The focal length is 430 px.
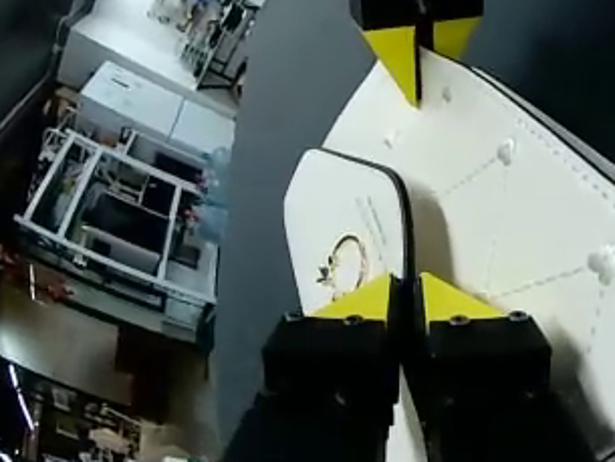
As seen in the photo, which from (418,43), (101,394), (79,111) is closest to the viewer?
(418,43)

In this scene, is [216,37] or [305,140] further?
[216,37]

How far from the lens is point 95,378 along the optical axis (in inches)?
179.92

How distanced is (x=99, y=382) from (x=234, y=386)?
5197mm

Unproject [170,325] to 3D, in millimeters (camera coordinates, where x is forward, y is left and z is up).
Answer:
(3361, 1143, -816)

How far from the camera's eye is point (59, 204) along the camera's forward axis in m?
3.246

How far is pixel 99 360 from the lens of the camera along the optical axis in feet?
15.258

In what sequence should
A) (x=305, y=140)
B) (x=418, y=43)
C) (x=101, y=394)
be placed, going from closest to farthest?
(x=418, y=43) → (x=305, y=140) → (x=101, y=394)

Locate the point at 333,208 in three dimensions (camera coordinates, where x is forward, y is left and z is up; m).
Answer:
(0.173, -0.011, 0.009)

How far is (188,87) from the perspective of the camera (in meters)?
4.986

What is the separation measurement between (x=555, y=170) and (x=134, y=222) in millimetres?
3903

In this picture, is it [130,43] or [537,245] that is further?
[130,43]

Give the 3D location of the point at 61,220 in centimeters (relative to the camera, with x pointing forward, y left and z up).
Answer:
(311.7, 204.1, -4.8)

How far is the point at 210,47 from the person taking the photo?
16.357ft

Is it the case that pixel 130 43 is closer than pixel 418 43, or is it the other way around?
pixel 418 43

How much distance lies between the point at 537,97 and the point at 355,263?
10.8 centimetres

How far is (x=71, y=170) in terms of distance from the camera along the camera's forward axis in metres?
3.584

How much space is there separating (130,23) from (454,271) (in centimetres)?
628.5

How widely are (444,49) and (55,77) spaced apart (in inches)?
244.68

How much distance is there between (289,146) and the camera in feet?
1.549

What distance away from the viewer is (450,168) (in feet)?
0.447

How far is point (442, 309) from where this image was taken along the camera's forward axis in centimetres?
9.4

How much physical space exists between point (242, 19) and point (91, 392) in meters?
4.792
